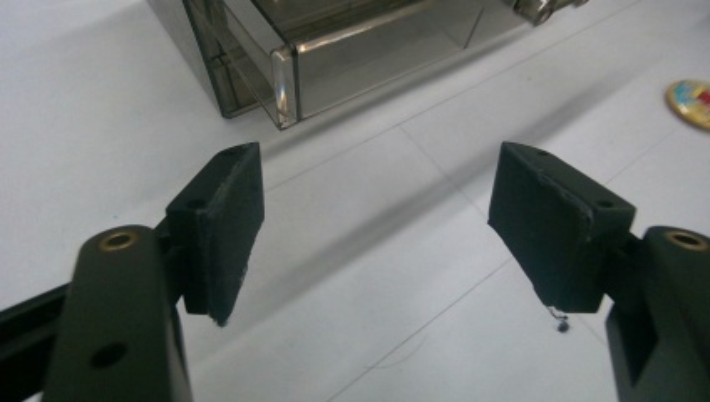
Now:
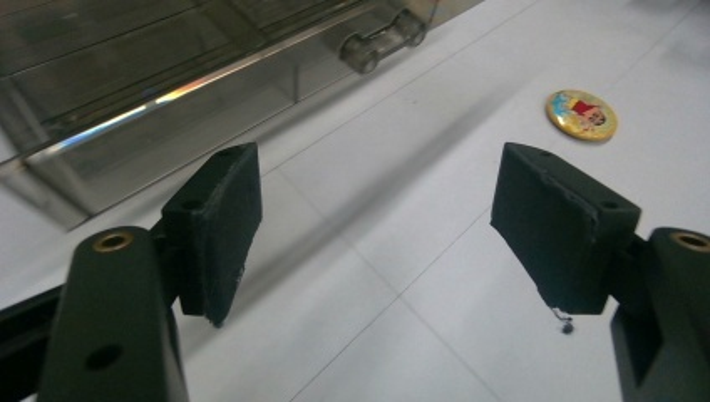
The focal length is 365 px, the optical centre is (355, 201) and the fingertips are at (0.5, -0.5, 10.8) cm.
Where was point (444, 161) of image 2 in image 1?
[559, 137]
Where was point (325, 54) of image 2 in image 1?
[500, 4]
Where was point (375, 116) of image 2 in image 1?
[493, 88]
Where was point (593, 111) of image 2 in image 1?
out of view
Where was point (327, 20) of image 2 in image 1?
out of view
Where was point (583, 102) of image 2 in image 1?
[707, 92]
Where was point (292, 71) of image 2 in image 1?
[479, 11]
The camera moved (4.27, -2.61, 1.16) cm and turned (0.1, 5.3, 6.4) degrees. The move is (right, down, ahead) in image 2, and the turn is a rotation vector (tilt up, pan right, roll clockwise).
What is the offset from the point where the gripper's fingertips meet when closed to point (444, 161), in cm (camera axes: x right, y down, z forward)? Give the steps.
Same point in image 1: (559, 137)
Lens distortion: small
Corrected for the turn = (559, 137) rotated by (-0.1, -5.3, -6.4) degrees = (509, 121)
Shift in x = 509 - 444 = 65 px
Pixels from centre = 509 - 355 = 154 px
Depth = (focal length · move right - pixels from centre · move ahead) / shift = (365 · 4.27 - 154 · 1.16) / 65 = (1558.55 - 178.64) / 65 = 1379.91 / 65 = 21.2 cm
Right of the camera = (x - centre x) · depth / focal length = (444 - 355) · 21.2 / 365 = 5.2 cm
Down from the camera = (y - centre y) · depth / focal length = (161 - 201) · 21.2 / 365 = -2.3 cm
Offset = (right, down, depth) - fingertips = (5.2, -2.3, 21.2) - (0.5, -0.5, 10.8) = (4.7, -1.8, 10.4) cm
If I closed now, would that point be between the fingertips? no
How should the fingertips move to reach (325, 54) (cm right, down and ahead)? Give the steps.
Same point in image 1: (500, 4)
Lens distortion: small
Corrected for the turn = (500, 4) rotated by (-0.1, -5.3, -6.4) degrees = (440, -2)
Shift in x = 440 - 325 = 115 px
Pixels from centre = 440 - 355 = 85 px
Depth = (focal length · move right - pixels from centre · move ahead) / shift = (365 · 4.27 - 85 · 1.16) / 115 = (1558.55 - 98.6) / 115 = 1459.95 / 115 = 12.7 cm
Right of the camera = (x - centre x) · depth / focal length = (325 - 355) · 12.7 / 365 = -1.0 cm
Down from the camera = (y - centre y) · depth / focal length = (54 - 201) · 12.7 / 365 = -5.1 cm
Offset = (right, down, depth) - fingertips = (-1.0, -5.1, 12.7) - (0.5, -0.5, 10.8) = (-1.5, -4.6, 1.9) cm
If I closed now, would that point be between the fingertips? no
